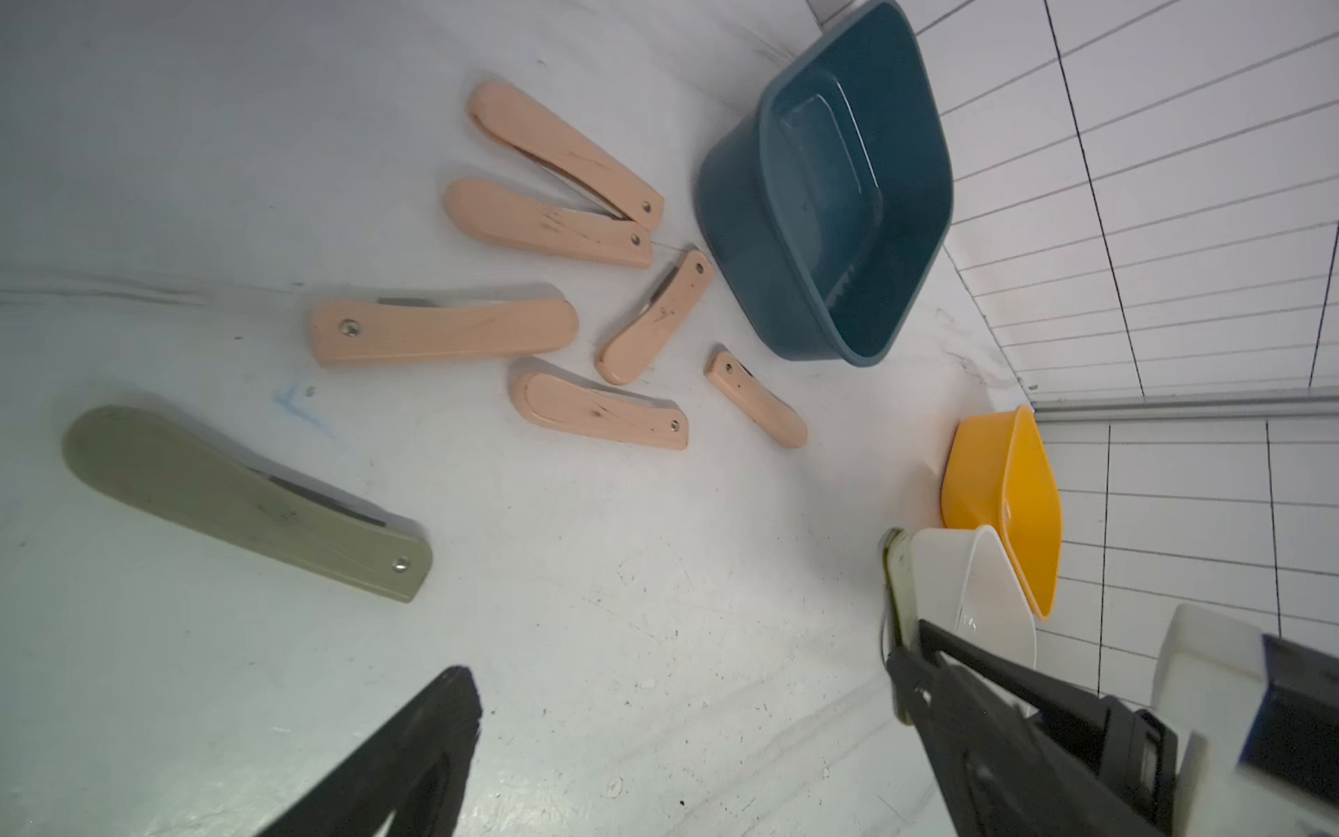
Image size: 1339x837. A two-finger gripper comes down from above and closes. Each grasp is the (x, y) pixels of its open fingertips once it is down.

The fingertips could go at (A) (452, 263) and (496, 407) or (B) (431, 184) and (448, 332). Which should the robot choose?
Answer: A

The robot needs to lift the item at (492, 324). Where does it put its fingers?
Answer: [[455, 280], [474, 390]]

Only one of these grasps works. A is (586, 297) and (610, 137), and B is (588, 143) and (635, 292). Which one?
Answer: A

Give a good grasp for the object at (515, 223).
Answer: [[532, 283], [582, 123]]

